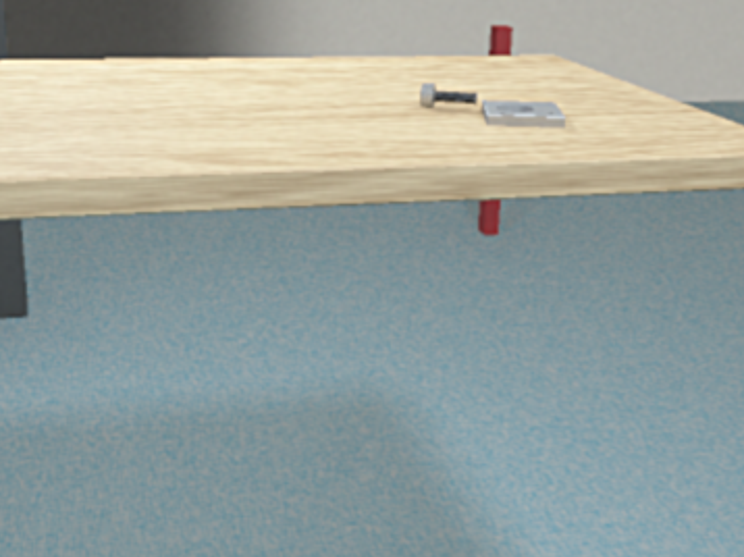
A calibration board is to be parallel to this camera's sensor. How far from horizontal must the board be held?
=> 72°
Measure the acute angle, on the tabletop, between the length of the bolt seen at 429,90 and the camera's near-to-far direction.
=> 78°
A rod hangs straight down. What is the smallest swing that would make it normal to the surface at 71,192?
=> 90°
